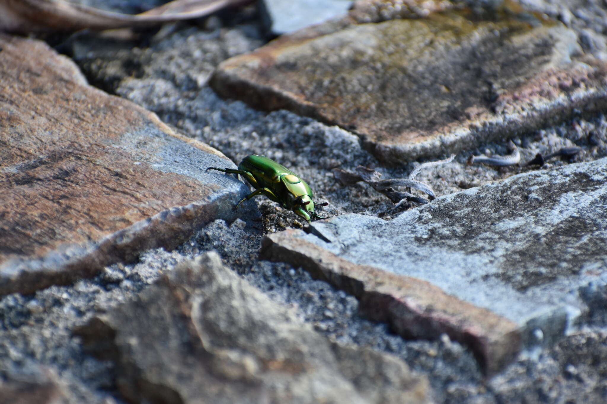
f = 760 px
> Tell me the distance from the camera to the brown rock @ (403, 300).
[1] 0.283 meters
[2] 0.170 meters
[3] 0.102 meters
[2] 0.170 meters
